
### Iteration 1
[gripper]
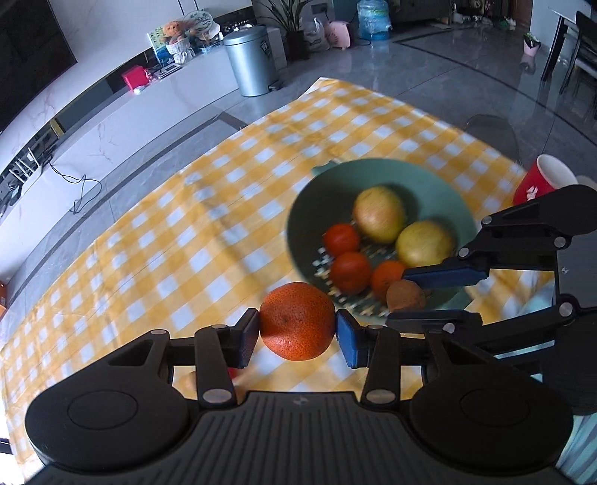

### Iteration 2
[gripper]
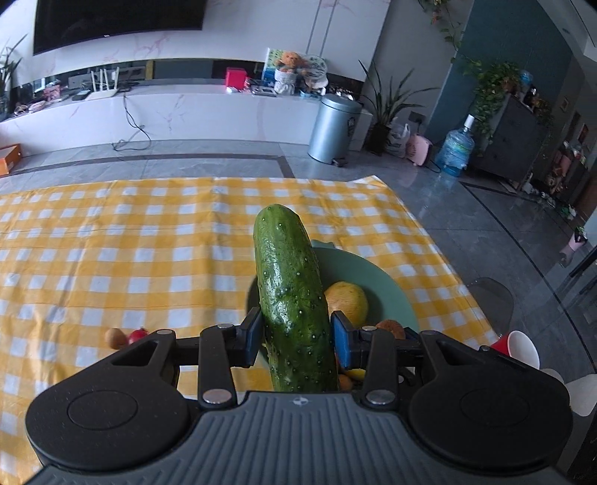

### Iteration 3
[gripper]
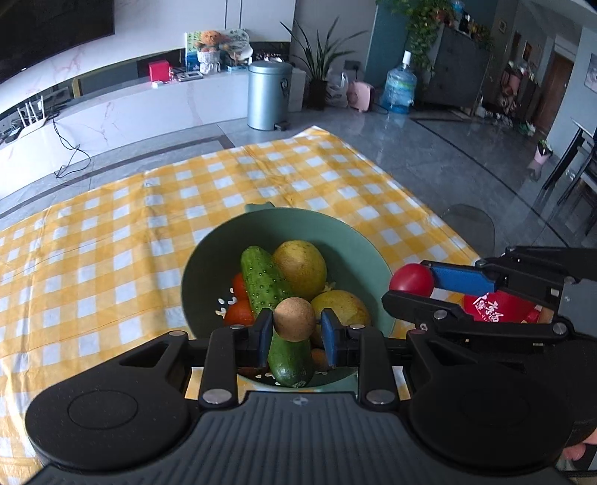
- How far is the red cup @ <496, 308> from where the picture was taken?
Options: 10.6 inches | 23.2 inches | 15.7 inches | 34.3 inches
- 10.6 inches
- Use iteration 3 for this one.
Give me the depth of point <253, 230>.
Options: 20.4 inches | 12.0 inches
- 12.0 inches
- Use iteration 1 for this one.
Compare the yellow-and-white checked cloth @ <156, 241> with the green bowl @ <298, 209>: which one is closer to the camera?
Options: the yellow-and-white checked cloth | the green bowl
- the green bowl
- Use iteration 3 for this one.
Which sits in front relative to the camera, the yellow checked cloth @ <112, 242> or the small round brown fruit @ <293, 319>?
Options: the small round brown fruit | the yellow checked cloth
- the small round brown fruit
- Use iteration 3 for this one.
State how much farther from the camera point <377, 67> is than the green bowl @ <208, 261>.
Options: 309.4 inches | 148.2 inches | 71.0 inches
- 71.0 inches
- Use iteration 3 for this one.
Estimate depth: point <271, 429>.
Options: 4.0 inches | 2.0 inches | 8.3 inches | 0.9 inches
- 2.0 inches
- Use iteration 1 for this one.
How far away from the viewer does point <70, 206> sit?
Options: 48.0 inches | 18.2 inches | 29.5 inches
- 48.0 inches
